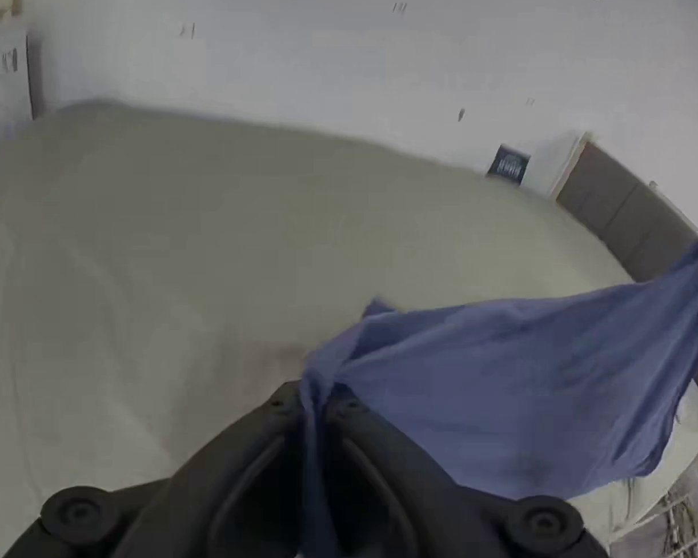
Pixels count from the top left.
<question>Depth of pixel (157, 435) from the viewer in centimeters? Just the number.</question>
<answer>27.0</answer>
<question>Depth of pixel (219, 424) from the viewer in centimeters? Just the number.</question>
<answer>30.3</answer>
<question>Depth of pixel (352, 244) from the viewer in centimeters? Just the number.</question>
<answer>58.8</answer>
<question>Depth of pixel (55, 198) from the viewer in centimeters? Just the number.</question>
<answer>42.7</answer>
